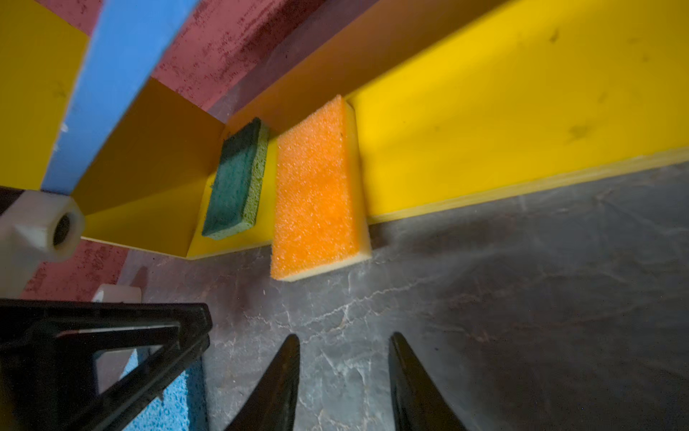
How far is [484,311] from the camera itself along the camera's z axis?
0.112m

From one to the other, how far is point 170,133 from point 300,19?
9.97 inches

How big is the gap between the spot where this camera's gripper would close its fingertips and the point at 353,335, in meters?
0.058

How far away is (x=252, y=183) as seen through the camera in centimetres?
23.7

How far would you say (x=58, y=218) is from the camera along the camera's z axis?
0.142 meters

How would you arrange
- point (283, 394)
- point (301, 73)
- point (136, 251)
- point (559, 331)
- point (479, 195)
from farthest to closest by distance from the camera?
1. point (136, 251)
2. point (301, 73)
3. point (479, 195)
4. point (559, 331)
5. point (283, 394)

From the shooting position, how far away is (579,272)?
0.097m

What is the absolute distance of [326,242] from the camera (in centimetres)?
14.2

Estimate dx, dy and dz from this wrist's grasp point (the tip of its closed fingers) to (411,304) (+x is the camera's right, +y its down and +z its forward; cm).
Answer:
(4.0, -0.1, 3.8)

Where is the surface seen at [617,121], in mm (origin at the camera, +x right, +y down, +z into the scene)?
(111, -33, 96)

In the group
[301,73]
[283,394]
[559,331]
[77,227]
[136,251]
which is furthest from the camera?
[136,251]

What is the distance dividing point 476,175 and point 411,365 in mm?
91

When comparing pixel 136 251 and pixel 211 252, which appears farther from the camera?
pixel 136 251

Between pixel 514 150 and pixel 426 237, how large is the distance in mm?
59

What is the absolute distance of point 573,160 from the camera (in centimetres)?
10.1

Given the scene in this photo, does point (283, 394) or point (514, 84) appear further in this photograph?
point (514, 84)

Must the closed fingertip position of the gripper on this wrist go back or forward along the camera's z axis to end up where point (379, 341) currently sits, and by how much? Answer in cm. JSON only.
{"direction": "forward", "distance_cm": 4.2}

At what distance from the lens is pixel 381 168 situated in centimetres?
16.0

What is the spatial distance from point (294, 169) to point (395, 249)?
93mm

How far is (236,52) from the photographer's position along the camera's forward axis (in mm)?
430

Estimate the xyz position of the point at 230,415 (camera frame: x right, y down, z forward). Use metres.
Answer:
(-0.084, 0.149, 0.187)

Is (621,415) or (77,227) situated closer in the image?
(621,415)

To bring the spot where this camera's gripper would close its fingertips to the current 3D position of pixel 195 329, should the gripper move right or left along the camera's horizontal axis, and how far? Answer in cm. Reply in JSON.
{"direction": "left", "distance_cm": 7.5}

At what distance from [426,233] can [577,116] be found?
3.21 inches

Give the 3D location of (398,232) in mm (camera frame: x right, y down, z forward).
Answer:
(37, 13, 152)

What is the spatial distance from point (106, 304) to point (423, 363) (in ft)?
0.503

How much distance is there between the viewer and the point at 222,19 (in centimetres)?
38.1
